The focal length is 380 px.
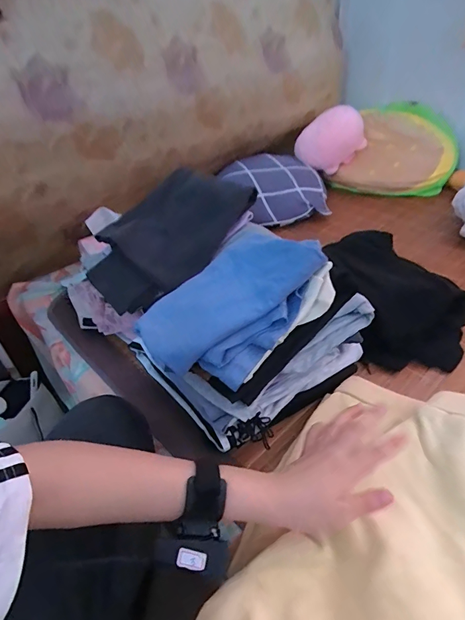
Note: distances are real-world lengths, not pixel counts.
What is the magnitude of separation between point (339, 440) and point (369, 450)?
0.033 meters

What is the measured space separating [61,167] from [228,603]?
2.322 ft

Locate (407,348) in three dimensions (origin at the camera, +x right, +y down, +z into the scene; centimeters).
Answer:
(27.5, 6.1, 60.0)

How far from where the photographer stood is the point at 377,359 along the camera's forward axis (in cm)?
60.6

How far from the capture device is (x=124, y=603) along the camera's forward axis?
0.447 m

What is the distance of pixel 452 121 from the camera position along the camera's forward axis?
1.144 metres

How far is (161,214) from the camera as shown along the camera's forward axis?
0.661m

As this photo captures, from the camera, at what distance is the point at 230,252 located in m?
0.516

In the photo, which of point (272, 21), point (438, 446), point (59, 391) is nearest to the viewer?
point (438, 446)

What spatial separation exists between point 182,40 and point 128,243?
485mm

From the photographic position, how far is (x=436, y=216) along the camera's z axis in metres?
0.993

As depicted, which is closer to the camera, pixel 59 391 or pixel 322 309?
pixel 322 309

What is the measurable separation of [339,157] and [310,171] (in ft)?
0.368

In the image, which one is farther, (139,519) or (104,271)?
(104,271)

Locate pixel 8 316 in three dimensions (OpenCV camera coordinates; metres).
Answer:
(-0.538, 0.017, 0.915)

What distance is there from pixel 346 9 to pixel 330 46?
0.363 feet

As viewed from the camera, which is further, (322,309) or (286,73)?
(286,73)

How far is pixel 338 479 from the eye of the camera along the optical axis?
1.169 feet

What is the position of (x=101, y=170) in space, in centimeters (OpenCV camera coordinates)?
(-26.4, -28.2, 77.0)

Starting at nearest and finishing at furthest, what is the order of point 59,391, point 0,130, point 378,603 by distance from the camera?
point 378,603 < point 0,130 < point 59,391

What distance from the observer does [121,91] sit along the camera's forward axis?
0.730 m

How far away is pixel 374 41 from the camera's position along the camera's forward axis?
3.750ft
